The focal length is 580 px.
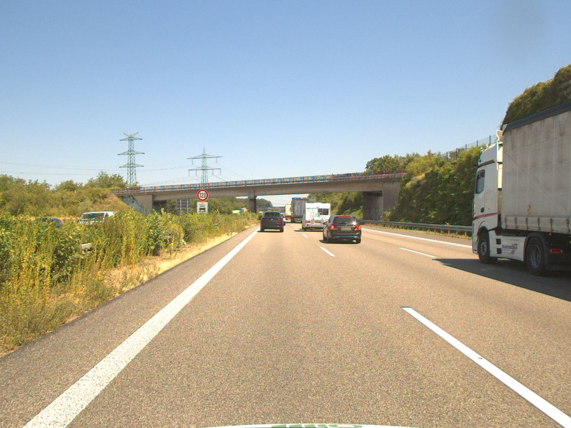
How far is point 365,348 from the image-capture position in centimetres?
659

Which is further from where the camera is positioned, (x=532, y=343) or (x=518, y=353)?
(x=532, y=343)

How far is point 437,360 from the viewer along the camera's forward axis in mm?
6032

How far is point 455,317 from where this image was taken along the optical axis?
867 centimetres

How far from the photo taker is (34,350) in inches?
252

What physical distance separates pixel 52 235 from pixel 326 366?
7.23 meters

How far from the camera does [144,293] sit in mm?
10989

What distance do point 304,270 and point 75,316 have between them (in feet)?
26.3

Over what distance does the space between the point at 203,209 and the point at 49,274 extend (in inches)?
1131

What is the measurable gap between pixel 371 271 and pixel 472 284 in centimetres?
330

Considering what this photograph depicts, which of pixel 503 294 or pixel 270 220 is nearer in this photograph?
pixel 503 294

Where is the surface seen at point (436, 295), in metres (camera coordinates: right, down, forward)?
(2.90, 1.49, 11.06)

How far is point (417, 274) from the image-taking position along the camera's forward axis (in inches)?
579

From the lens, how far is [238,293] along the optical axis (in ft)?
36.6

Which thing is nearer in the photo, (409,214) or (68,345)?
(68,345)

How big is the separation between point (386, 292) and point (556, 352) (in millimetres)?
5105

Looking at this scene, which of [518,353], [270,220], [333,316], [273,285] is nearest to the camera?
[518,353]

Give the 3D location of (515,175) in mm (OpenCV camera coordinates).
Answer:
(6738, -1069, 16847)

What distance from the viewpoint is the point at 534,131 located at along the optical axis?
15.3 metres

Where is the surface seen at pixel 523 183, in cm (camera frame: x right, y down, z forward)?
(657, -80, 1592)

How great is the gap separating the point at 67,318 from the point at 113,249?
4.81m

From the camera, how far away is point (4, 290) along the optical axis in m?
8.18

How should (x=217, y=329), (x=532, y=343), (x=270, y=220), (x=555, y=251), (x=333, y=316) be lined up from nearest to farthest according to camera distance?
(x=532, y=343) < (x=217, y=329) < (x=333, y=316) < (x=555, y=251) < (x=270, y=220)
